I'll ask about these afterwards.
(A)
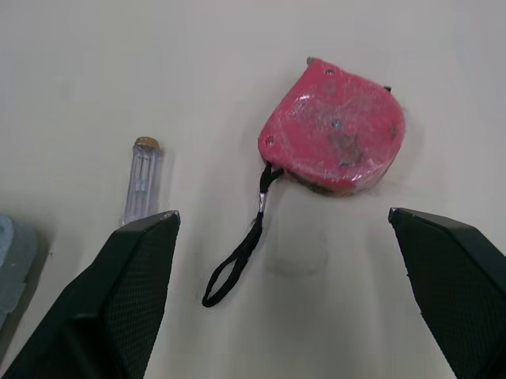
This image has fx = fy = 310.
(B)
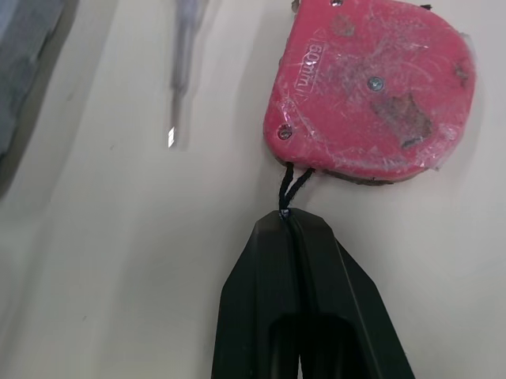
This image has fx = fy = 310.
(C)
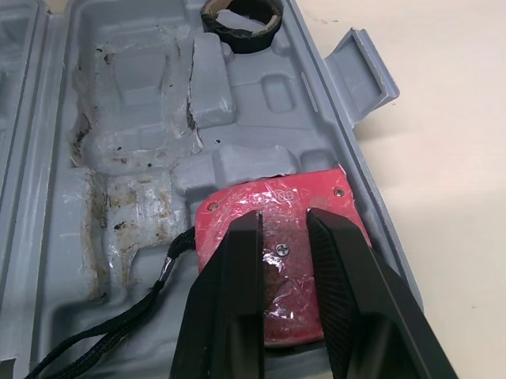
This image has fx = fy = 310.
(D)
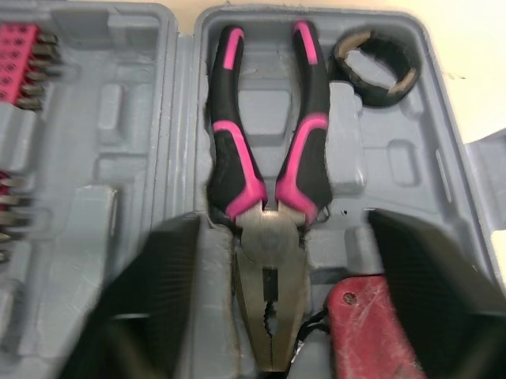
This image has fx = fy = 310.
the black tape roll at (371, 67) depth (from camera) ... 16 cm
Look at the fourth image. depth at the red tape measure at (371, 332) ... 10 cm
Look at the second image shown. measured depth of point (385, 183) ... 11 cm
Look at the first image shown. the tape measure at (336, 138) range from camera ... 14 cm
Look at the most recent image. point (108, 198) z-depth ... 12 cm
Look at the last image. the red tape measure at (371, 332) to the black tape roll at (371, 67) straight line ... 13 cm
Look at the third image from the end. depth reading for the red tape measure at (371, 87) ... 9 cm
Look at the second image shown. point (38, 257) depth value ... 12 cm
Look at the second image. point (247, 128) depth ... 12 cm
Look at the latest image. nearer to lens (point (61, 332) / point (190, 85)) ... point (61, 332)
